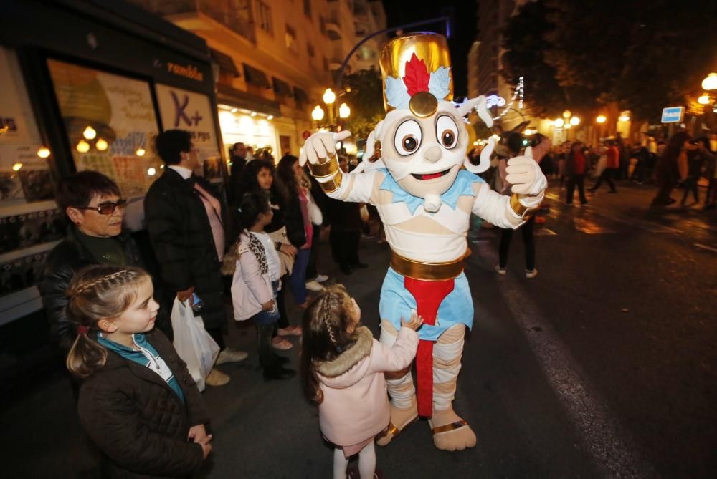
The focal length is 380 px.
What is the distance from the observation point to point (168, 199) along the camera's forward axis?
2.73 m

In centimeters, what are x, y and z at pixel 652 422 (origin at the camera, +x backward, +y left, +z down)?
(-239, -187, 116)

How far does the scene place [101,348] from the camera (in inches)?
54.7

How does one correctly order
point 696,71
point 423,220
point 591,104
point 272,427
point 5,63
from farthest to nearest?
point 591,104
point 696,71
point 5,63
point 272,427
point 423,220

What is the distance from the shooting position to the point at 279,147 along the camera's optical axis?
16.3 meters

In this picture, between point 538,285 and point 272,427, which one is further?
point 538,285

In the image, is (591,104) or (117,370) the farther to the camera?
(591,104)

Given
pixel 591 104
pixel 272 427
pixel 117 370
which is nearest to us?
pixel 117 370

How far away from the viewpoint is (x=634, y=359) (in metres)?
3.07

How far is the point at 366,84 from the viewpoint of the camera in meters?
19.3

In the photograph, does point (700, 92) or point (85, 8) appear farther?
point (700, 92)

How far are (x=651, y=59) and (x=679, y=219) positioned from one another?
755 centimetres

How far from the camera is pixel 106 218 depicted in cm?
210

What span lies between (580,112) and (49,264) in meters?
25.1

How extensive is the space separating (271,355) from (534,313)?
2740 mm

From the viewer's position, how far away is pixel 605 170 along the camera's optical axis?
12453mm

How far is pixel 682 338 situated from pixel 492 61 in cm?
5871

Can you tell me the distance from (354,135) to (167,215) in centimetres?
1990

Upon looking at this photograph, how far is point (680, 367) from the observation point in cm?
292

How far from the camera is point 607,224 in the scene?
7809 mm

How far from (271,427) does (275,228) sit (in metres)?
1.94

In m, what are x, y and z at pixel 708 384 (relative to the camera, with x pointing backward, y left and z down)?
(-2.71, -2.52, 1.05)

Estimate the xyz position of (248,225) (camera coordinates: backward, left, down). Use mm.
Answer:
(-2982, 873, -108)
